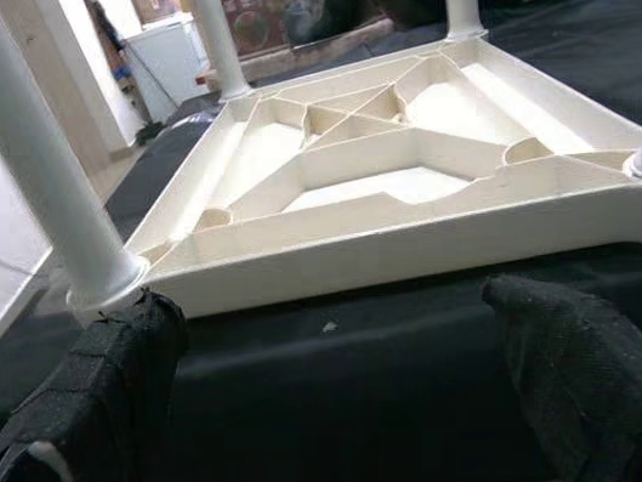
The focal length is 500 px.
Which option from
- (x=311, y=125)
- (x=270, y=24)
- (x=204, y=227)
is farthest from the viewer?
(x=270, y=24)

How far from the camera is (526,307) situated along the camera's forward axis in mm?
92

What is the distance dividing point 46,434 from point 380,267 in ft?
0.707

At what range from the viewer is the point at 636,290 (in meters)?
0.228

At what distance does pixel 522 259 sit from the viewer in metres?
0.258

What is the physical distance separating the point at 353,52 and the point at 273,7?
1.328 ft

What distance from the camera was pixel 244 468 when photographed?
0.262 metres

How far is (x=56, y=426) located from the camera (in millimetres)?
61

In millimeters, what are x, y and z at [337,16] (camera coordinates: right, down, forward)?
(39, -530, 1172)

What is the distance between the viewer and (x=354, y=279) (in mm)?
270

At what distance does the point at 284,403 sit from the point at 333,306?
5.7 cm

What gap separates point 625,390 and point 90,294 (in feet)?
0.902

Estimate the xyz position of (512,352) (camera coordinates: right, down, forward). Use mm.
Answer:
(37, 22, 96)

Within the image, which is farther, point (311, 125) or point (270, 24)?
point (270, 24)

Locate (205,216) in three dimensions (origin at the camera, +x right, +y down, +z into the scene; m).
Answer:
(-0.081, -0.017, 0.344)

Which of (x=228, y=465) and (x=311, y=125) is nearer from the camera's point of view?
(x=228, y=465)

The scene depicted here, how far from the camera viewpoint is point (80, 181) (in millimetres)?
265

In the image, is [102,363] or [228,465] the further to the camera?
[228,465]

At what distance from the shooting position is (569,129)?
0.361 metres

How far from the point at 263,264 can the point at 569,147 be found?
0.228 meters

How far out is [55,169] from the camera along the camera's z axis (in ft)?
0.831

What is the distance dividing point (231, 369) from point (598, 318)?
0.675 feet

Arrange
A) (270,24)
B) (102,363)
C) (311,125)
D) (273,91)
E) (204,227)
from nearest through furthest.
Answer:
1. (102,363)
2. (204,227)
3. (311,125)
4. (273,91)
5. (270,24)
